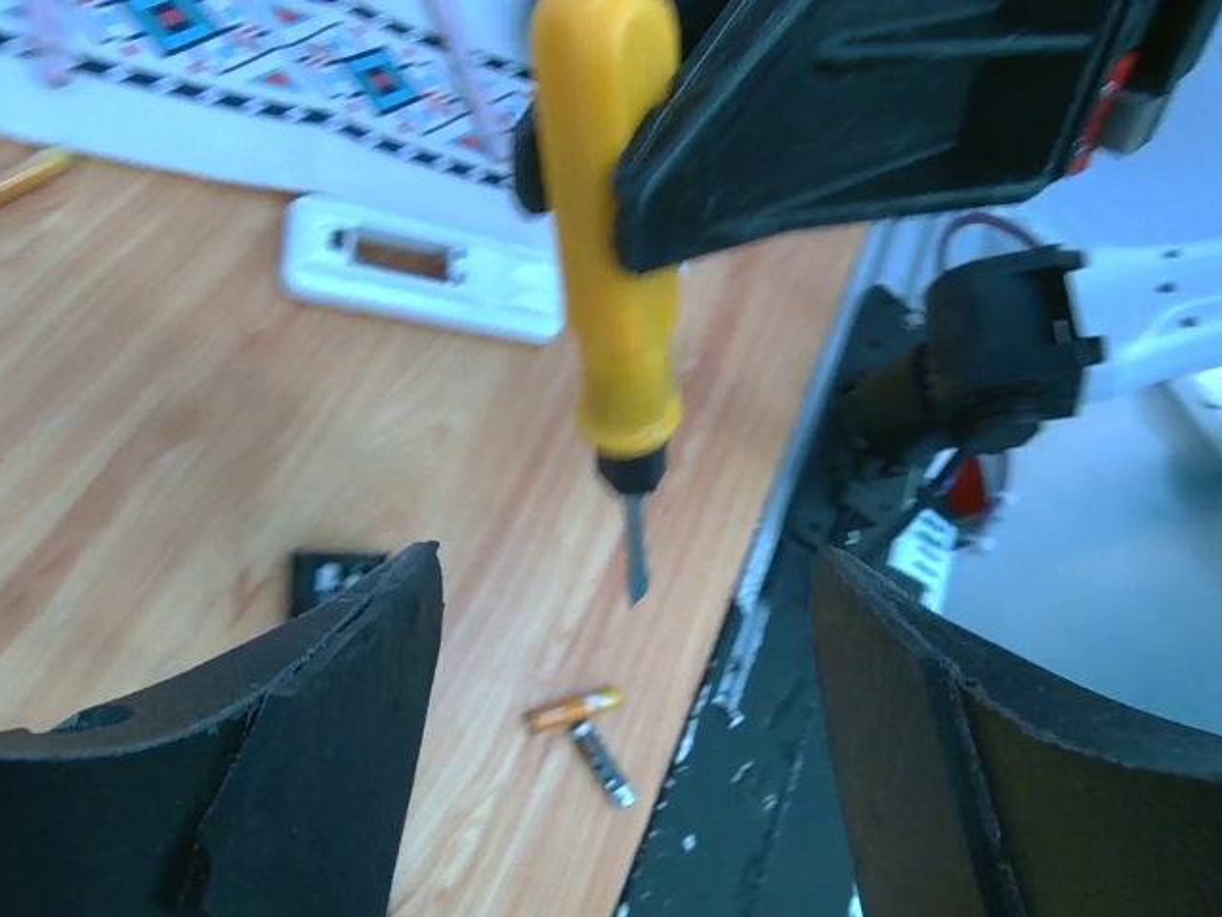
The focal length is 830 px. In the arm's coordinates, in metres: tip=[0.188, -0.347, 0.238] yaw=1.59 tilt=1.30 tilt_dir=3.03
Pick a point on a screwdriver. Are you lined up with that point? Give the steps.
Screwdriver: pixel (604, 42)
Spot straight below the gripper: (393, 691)
Error right in the picture ≈ -0.035 m, after correcting for the viewing angle (in raw pixels, the point is right of the landing spot)
Error up in the picture ≈ 0.040 m
Picture right, in the arm's axes = (cos(yaw), sin(yaw)) = (cos(1.59), sin(1.59)) = (-0.019, 1.000)
Picture up, in the arm's axes = (-sin(yaw), cos(yaw)) = (-1.000, -0.019)
Move = error right × picture right + error up × picture up = -0.035 × (-0.019, 1.000) + 0.040 × (-1.000, -0.019) = (-0.039, -0.036) m
New position = tip + move = (0.188, -0.347) + (-0.039, -0.036) = (0.149, -0.383) m
Length of the move = √((-0.039)² + (-0.036)²) = 0.053 m
Lined up (within 0.02 m)? 0.053 ≥ 0.02, so no
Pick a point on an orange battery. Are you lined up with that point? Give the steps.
Orange battery: pixel (560, 715)
Spot straight below the gripper: (393, 691)
Error right in the picture ≈ 0.072 m
Error up in the picture ≈ -0.006 m
Picture right, in the arm's axes = (cos(yaw), sin(yaw)) = (cos(1.59), sin(1.59)) = (-0.019, 1.000)
Picture up, in the arm's axes = (-sin(yaw), cos(yaw)) = (-1.000, -0.019)
Move = error right × picture right + error up × picture up = 0.072 × (-0.019, 1.000) + (-0.006) × (-1.000, -0.019) = (0.005, 0.072) m
New position = tip + move = (0.188, -0.347) + (0.005, 0.072) = (0.193, -0.275) m
Length of the move = √(0.005² + 0.072²) = 0.072 m
Lined up (within 0.02 m)? 0.072 ≥ 0.02, so no
